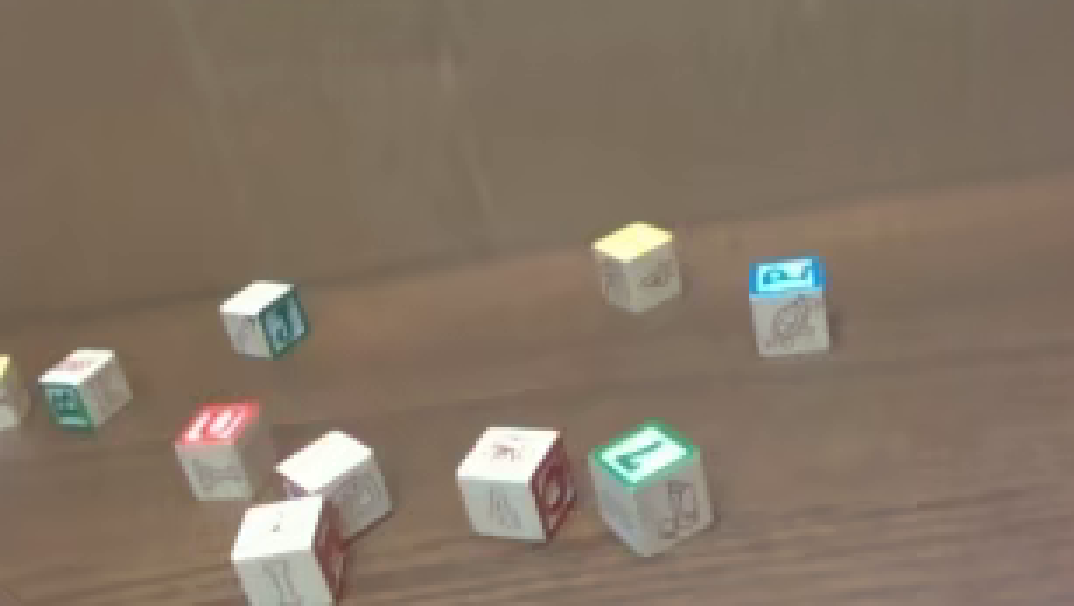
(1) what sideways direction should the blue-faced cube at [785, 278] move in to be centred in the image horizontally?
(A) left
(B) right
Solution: (A) left
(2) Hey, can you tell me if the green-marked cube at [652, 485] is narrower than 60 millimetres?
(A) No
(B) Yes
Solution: (B) Yes
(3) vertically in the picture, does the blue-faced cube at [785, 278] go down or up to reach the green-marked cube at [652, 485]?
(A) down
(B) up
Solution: (A) down
